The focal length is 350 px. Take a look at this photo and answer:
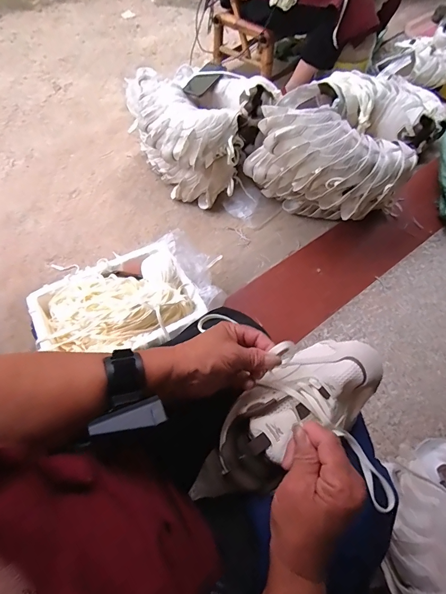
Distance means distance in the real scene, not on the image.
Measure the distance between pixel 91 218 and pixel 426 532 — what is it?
1143 mm

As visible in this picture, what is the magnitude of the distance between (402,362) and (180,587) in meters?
0.849

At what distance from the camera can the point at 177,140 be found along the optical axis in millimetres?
1042

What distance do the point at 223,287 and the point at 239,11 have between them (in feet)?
3.635

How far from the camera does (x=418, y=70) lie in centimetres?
154.7

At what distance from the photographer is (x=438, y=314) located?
3.369 ft

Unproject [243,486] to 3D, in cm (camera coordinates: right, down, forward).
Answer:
(2.3, 21.5, 39.6)

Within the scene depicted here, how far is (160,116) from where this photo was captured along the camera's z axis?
1.061m

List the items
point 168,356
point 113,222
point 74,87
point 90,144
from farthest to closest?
point 74,87, point 90,144, point 113,222, point 168,356

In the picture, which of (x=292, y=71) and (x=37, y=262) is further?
(x=292, y=71)

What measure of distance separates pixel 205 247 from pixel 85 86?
975 mm

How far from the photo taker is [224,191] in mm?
1141

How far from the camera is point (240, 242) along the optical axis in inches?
43.34

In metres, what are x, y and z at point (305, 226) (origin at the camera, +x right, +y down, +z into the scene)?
(0.266, -0.229, 1.132)

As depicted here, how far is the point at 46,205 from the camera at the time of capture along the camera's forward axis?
1.167 m

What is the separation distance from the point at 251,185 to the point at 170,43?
1.001 m

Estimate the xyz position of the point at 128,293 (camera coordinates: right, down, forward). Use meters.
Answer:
(-0.205, -0.009, 0.763)

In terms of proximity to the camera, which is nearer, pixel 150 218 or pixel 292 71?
pixel 150 218

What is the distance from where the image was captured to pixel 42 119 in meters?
1.359

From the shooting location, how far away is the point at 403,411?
88.6cm

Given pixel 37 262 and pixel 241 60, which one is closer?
pixel 37 262

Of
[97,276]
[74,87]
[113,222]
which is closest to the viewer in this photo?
[97,276]

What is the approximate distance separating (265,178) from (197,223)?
0.843 ft
